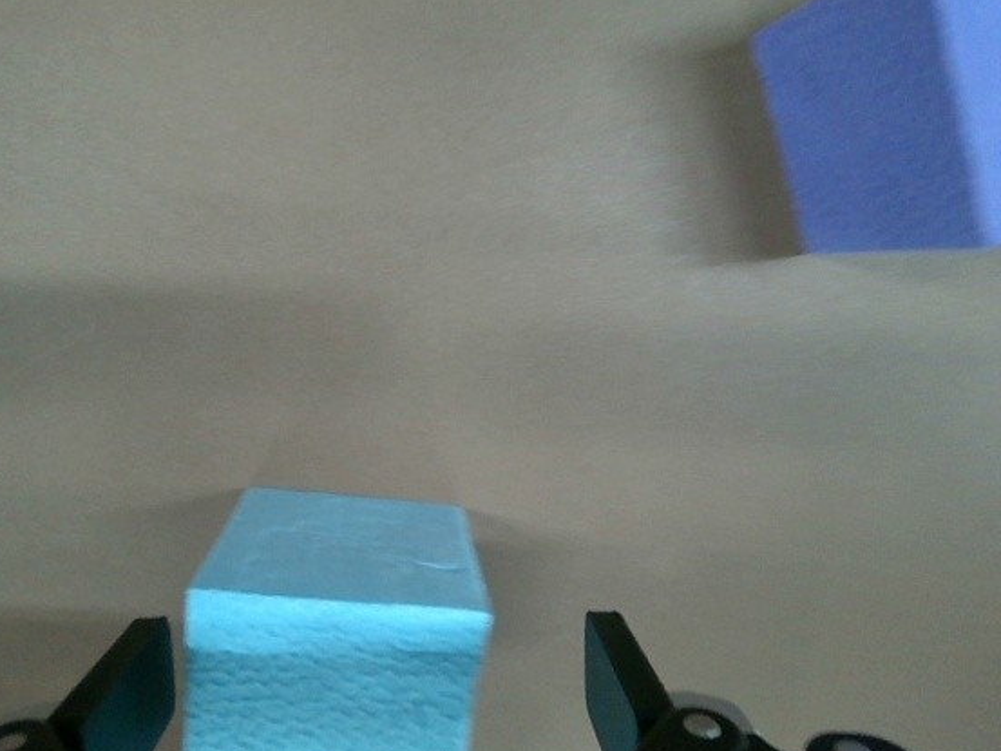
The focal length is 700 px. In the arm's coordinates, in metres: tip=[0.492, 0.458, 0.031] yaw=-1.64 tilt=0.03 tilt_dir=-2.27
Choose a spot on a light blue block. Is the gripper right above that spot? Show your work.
Light blue block: at (339, 617)
Spot straight below the gripper: (379, 627)
Error right in the picture ≈ -0.005 m
Error up in the picture ≈ 0.021 m
Picture right, in the arm's axes = (cos(yaw), sin(yaw)) = (cos(-1.64), sin(-1.64)) = (-0.069, -0.998)
Picture up, in the arm's axes = (-sin(yaw), cos(yaw)) = (0.998, -0.069)
Move = error right × picture right + error up × picture up = -0.005 × (-0.069, -0.998) + 0.021 × (0.998, -0.069) = (0.021, 0.004) m
Target = tip + move = (0.492, 0.458) + (0.021, 0.004) = (0.513, 0.462) m
Distance to move = √(0.021² + 0.004²) = 0.021 m
Lined up (within 0.02 m)? 0.021 ≥ 0.02, so no
